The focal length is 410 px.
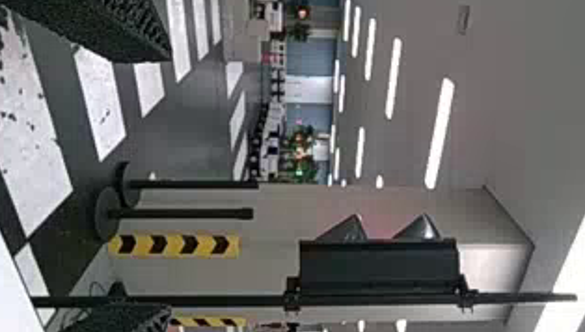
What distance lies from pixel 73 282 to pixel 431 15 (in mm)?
4426

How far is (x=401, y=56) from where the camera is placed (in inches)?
235.61

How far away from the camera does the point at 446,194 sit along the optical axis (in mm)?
3082

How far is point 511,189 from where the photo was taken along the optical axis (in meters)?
2.780

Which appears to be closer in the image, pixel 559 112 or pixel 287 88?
pixel 559 112

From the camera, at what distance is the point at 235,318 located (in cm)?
274.8

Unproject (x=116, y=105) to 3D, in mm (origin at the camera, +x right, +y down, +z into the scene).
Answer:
(-1106, -381, 2662)

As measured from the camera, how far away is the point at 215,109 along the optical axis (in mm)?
5668

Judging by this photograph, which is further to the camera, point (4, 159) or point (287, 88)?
point (287, 88)

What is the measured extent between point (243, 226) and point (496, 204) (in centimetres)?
188.7

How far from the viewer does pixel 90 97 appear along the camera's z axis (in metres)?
2.333

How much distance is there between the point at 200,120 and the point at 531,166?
3.573 meters

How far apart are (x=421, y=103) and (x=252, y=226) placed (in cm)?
314.8

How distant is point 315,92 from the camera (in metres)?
15.053

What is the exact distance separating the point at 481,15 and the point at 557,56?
3.973 feet

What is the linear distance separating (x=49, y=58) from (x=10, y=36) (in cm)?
25.5

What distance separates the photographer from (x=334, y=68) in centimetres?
1472.8

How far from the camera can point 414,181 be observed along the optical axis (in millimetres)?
5102

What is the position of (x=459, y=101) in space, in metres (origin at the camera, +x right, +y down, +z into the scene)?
(1.595, -0.615, 3.763)

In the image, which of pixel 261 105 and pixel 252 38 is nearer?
pixel 252 38

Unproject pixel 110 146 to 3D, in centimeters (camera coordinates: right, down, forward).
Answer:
(-111.1, -11.8, 258.4)

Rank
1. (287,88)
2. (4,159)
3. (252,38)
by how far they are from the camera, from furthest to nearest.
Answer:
(287,88), (252,38), (4,159)

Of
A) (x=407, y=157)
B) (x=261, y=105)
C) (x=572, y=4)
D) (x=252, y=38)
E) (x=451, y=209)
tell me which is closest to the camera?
(x=572, y=4)
